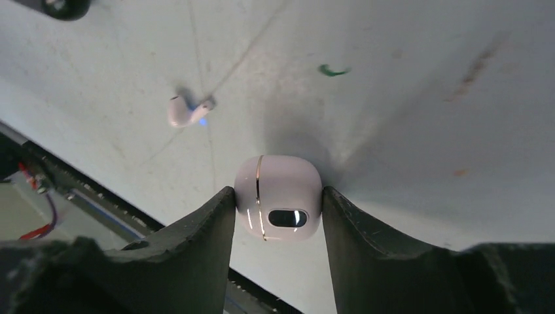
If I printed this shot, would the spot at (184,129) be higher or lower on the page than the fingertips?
In the shot, the spot at (184,129) appears higher than the fingertips.
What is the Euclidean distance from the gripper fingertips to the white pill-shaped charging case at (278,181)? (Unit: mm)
About 16 mm.
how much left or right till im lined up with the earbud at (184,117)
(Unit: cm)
About 5.4 cm to the left.
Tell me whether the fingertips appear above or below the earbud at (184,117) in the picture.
The fingertips appear below the earbud at (184,117) in the picture.
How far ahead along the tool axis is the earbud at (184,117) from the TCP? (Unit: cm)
4.0 cm forward.
